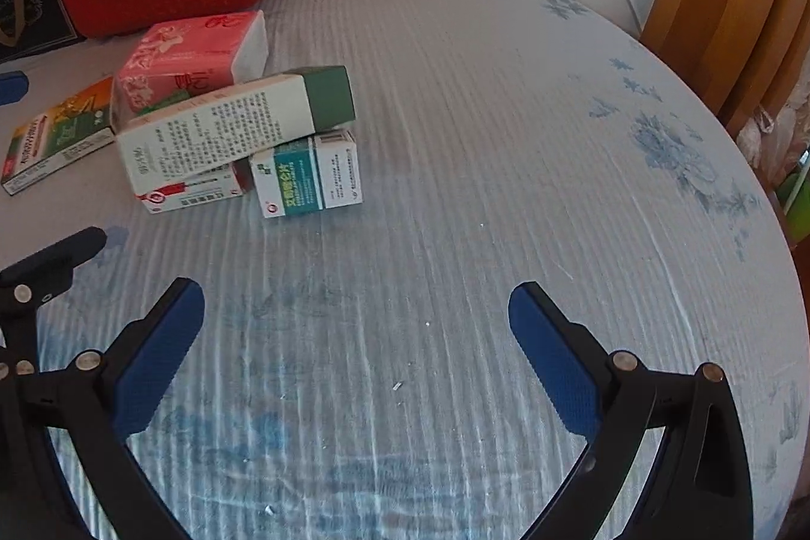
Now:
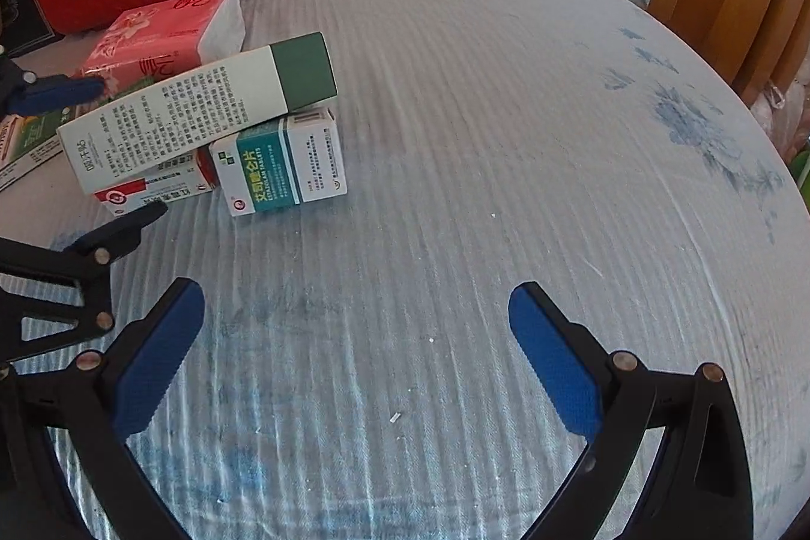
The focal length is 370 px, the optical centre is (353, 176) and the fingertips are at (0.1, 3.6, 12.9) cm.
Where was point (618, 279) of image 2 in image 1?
[587, 283]
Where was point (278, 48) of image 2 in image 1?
[310, 78]
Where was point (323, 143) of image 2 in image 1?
[345, 161]
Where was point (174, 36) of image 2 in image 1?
[209, 55]
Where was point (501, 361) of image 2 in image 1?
[485, 344]
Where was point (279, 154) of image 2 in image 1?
[308, 168]
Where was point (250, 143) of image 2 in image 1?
[285, 158]
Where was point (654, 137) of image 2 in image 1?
[632, 162]
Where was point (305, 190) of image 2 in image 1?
[328, 198]
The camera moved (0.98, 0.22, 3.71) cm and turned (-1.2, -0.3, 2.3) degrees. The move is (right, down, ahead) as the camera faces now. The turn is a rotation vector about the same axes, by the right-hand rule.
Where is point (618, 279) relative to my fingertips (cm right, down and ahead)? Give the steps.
Same point in image 1: (587, 283)
Lens distortion: too large to triangulate
Depth: about 15.0 cm
Right of the camera: about 13.7 cm
Down from the camera: about 5.4 cm
Offset = (right, down, depth) - fingertips = (13.7, 5.4, 15.0) - (0.1, 3.6, 12.9) = (13.6, 1.8, 2.1) cm
Between the fingers? no
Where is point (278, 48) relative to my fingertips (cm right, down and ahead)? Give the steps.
Same point in image 1: (310, 78)
Lens distortion: small
Corrected for the turn = (310, 78) rotated by (1.2, 0.3, -2.3) degrees = (308, 72)
Disparity in x = 308 - 278 = 30 px
Pixels from centre = 308 - 353 = -45 px
Depth = (focal length * move right - pixels from centre * move ahead) / disparity = (370 * 0.98 - (-45) * 3.71) / 30 = (362.6 - (-166.95)) / 30 = 529.55 / 30 = 17.7 cm
Right of the camera: about -3.8 cm
Down from the camera: about -6.5 cm
Offset = (right, down, depth) - fingertips = (-3.8, -6.5, 17.7) - (0.1, 3.6, 12.9) = (-3.9, -10.1, 4.8) cm
Between the fingers? no
